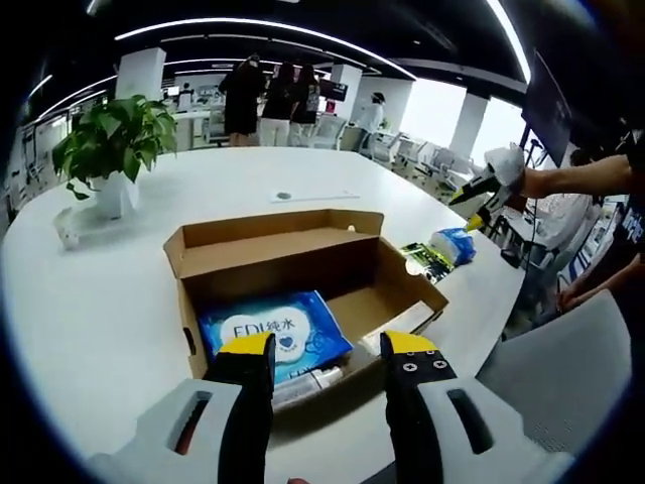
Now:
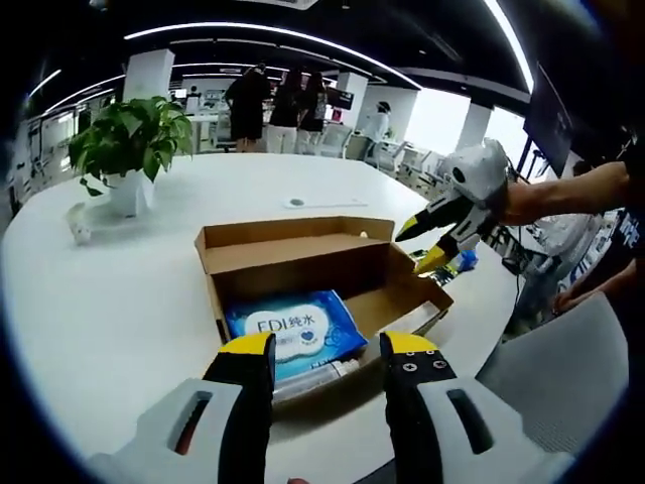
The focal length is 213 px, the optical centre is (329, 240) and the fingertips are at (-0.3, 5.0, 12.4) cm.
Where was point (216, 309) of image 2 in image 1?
[184, 315]
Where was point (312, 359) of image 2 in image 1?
[292, 367]
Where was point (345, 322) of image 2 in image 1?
[328, 326]
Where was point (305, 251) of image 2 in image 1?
[287, 249]
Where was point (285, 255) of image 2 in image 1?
[265, 254]
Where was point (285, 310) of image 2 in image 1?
[263, 313]
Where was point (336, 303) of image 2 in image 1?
[318, 304]
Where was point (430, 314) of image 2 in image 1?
[423, 315]
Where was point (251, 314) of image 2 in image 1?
[227, 318]
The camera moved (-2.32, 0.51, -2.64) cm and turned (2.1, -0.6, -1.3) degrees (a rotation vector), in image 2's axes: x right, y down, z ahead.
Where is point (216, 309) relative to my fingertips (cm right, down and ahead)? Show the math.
Match in image 1: (184, 315)
Lens distortion: too large to triangulate
Estimated depth ≈ 17.9 cm
Right of the camera ≈ -11.1 cm
Down from the camera ≈ 6.7 cm
From the fingertips = (right, down, depth) − fingertips = (-11.1, 6.7, 17.9) − (-0.3, 5.0, 12.4) = (-10.8, 1.7, 5.5) cm
Between the fingers? no
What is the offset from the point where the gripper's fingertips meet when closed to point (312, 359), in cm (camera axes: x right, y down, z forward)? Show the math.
Match in image 1: (292, 367)
Lens distortion: too large to triangulate
Estimated depth ≈ 22.4 cm
Right of the camera ≈ -2.0 cm
Down from the camera ≈ 14.1 cm
From the fingertips = (right, down, depth) − fingertips = (-2.0, 14.1, 22.4) − (-0.3, 5.0, 12.4) = (-1.7, 9.1, 10.0) cm
Between the fingers? no
